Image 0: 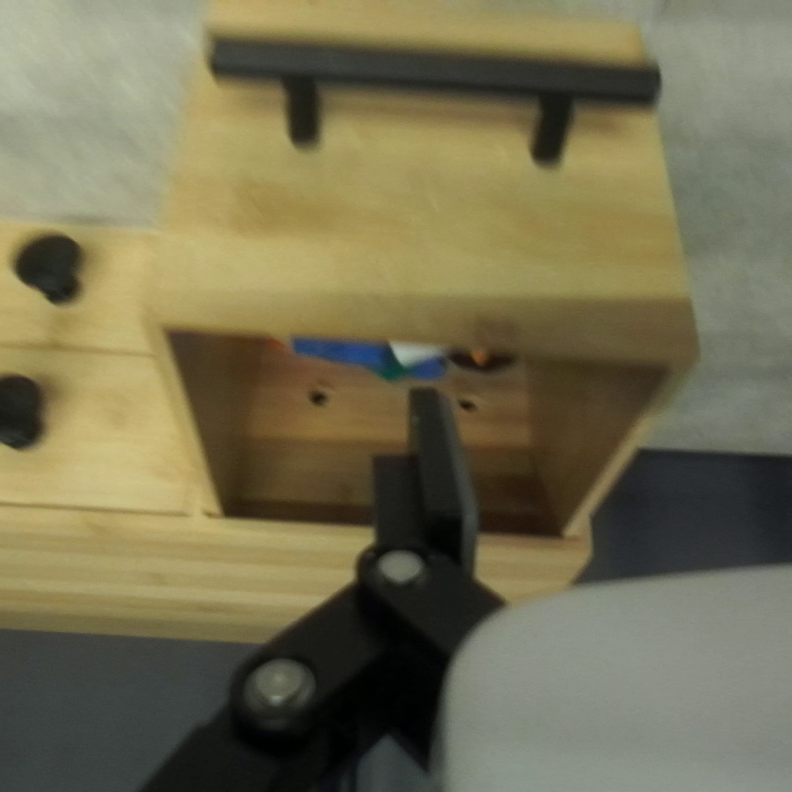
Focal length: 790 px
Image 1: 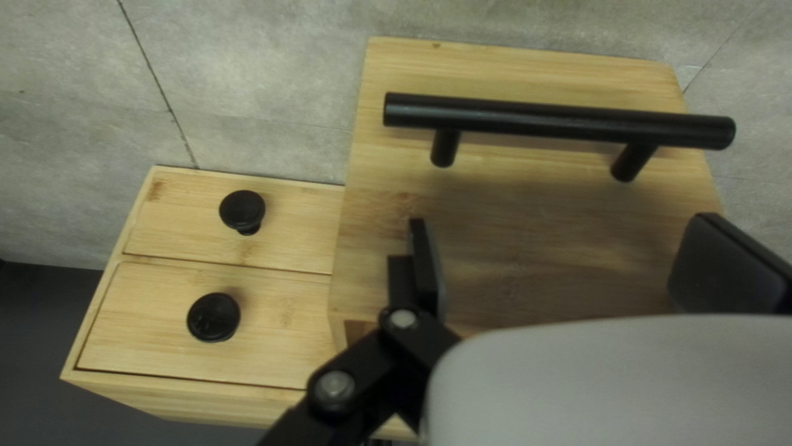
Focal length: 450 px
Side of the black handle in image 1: left.
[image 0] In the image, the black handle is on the left.
